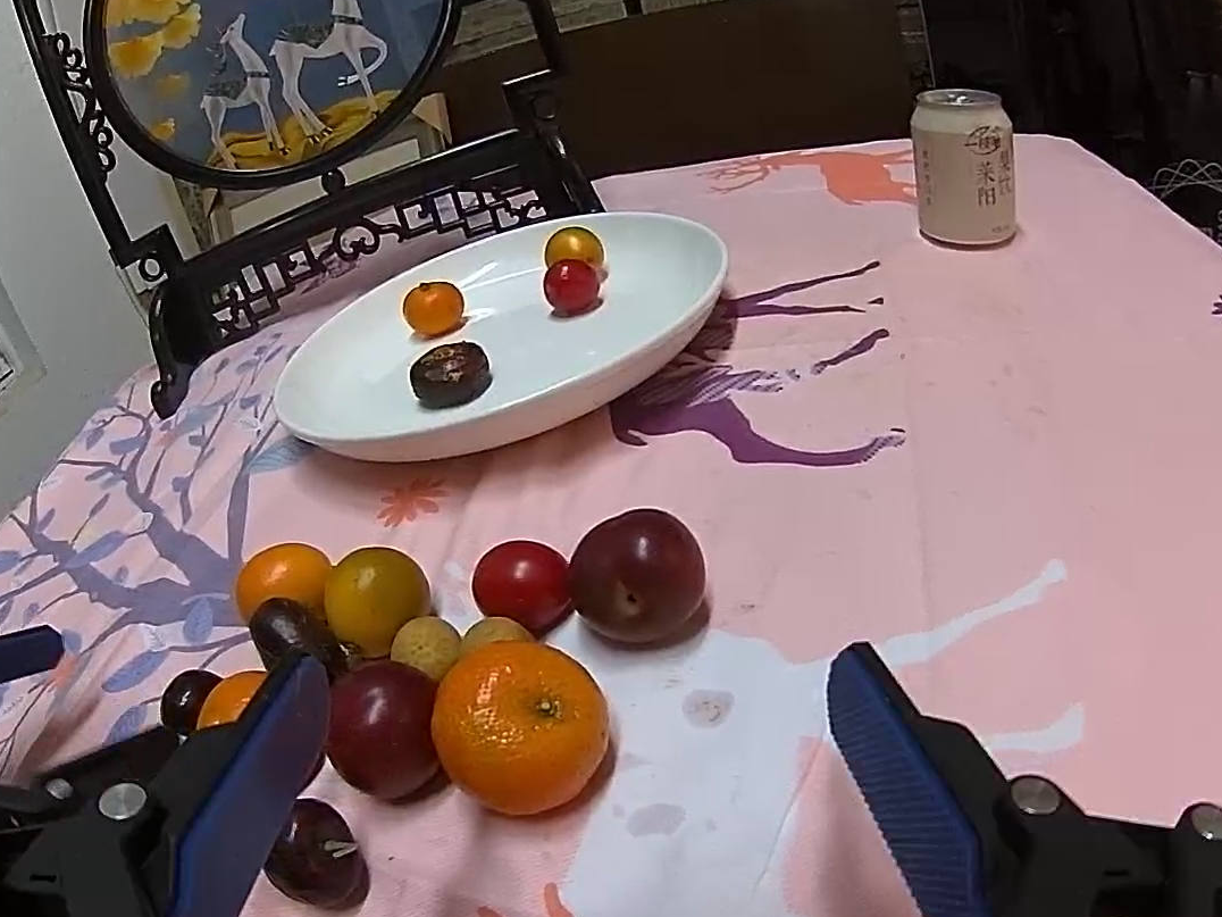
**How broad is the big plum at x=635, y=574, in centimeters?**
4.0 cm, roughly.

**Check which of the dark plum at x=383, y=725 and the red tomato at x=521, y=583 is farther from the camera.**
I'd go with the red tomato.

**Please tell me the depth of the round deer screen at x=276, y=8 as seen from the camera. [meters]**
0.409 m.

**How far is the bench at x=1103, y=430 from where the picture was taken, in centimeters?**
The depth is 21.4 cm.

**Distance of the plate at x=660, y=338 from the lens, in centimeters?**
Depth: 28.1 cm.

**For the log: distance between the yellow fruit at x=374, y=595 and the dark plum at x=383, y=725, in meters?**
My estimate is 0.056 m.

